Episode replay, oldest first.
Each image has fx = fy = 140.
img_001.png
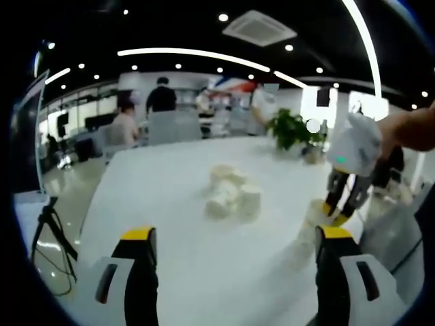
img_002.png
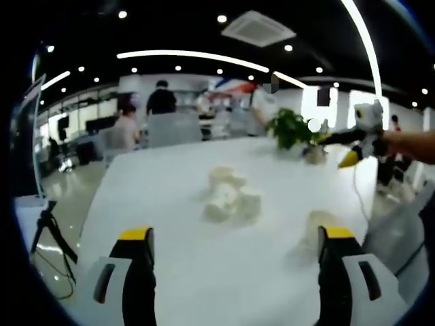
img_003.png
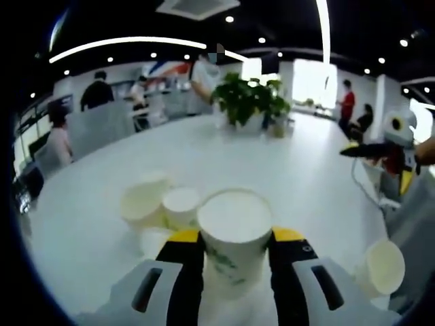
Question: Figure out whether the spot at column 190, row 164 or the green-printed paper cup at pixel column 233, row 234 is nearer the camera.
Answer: The green-printed paper cup at pixel column 233, row 234, by the look of it.

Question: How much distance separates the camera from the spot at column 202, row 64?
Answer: 44.1 inches from the camera.

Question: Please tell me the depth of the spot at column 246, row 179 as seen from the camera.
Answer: Maybe 13.9 inches.

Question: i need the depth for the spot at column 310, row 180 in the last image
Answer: About 13.6 inches.

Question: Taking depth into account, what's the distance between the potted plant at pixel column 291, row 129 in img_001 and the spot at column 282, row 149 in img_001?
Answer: I'd say 6.6 inches.

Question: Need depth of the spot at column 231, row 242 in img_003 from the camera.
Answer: About 2.9 inches.

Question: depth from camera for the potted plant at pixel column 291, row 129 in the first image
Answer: I'd estimate 29.3 inches.

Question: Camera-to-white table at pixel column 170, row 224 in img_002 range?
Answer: Around 12.5 inches.

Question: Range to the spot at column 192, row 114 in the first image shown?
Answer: It's about 44.8 inches away.

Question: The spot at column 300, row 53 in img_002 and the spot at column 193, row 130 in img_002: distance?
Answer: About 144.0 inches, straight-line.

